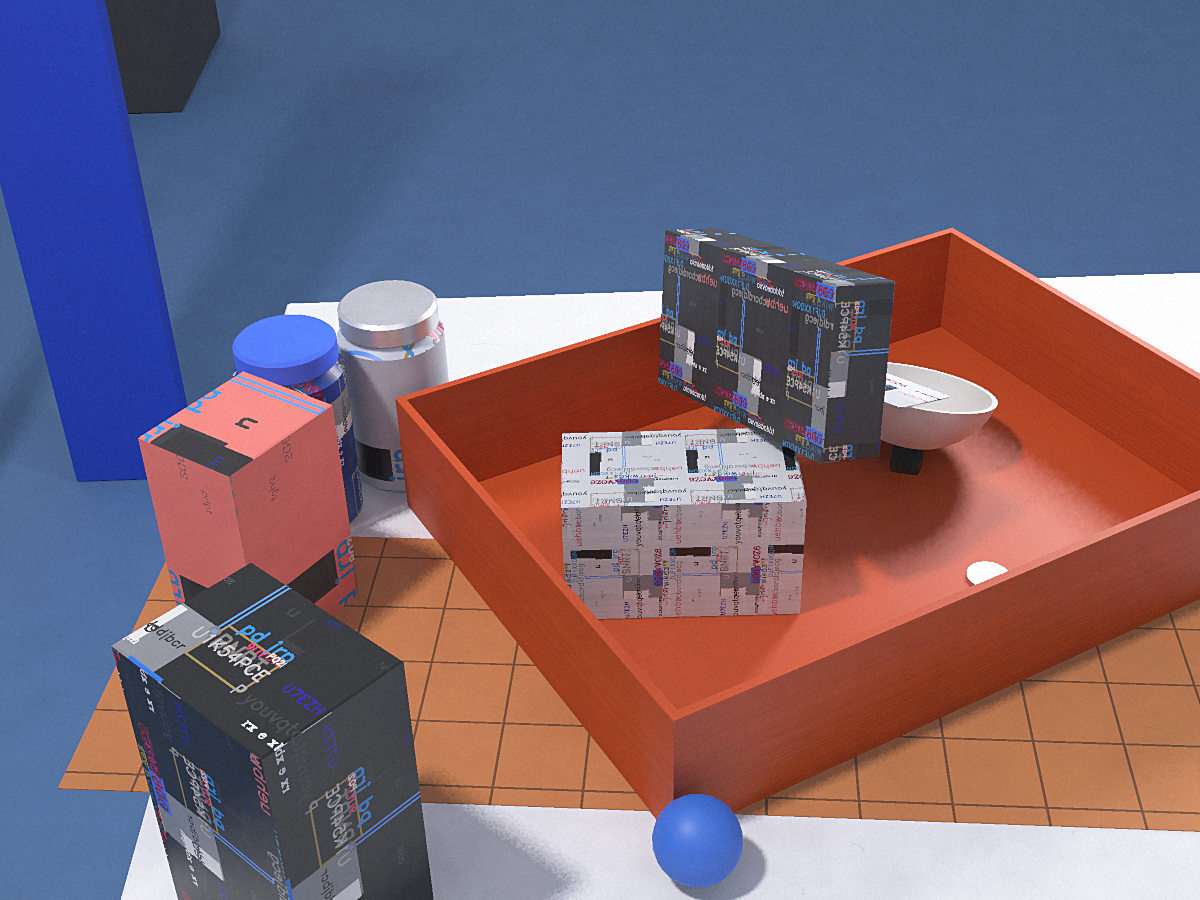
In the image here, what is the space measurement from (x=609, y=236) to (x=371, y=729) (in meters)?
2.310

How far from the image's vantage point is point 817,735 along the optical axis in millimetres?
739

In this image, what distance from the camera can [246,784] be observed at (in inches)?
23.01

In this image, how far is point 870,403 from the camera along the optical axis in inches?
31.37

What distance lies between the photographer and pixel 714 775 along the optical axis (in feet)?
2.346

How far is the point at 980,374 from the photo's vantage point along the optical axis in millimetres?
1040

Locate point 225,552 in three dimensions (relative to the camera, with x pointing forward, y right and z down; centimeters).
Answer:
(79.0, -18.5, 5.1)

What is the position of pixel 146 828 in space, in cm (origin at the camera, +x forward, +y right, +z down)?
(73.8, -21.0, 17.5)

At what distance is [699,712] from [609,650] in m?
0.057

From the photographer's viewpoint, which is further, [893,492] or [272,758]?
[893,492]

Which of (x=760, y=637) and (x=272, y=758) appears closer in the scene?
(x=272, y=758)

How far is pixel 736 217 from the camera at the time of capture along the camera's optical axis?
114.58 inches

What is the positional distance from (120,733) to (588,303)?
48.3 centimetres

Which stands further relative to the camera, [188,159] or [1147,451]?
[188,159]

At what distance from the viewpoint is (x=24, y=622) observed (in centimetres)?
201.7

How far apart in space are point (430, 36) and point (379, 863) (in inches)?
130.06

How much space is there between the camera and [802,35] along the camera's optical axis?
367.4 cm

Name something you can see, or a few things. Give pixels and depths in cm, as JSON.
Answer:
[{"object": "box", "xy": [252, 492], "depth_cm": 77.2}]
